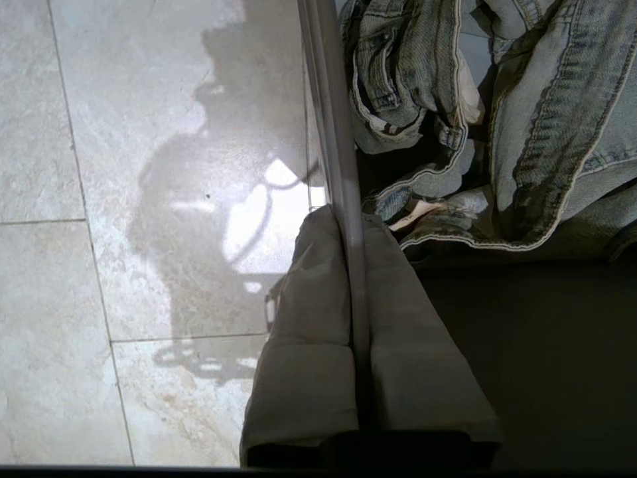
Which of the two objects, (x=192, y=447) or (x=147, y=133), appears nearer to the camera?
(x=147, y=133)

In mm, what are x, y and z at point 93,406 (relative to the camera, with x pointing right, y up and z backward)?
(-398, -295, -736)

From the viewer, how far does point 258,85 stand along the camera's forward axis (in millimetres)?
618

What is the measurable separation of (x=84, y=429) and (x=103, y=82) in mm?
593

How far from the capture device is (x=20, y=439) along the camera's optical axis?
2.452ft

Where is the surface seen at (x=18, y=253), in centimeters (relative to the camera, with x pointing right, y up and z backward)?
(-47.9, -2.3, -66.5)

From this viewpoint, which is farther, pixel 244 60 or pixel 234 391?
pixel 234 391

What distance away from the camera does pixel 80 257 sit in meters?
0.670

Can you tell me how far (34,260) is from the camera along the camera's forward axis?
66.9cm

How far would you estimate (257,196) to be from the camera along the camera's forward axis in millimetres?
658

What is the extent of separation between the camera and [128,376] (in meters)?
0.725

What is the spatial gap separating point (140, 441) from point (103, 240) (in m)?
0.374

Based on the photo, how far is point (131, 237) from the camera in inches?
26.20

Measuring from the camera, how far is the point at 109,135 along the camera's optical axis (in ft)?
2.054

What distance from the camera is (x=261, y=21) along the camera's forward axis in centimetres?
59.8

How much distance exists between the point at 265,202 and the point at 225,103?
15.5cm

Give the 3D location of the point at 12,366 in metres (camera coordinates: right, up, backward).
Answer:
(-0.527, -0.218, -0.714)

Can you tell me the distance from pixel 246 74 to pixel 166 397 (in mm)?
551

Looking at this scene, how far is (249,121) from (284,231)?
0.172m

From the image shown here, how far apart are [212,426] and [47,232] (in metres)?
0.429
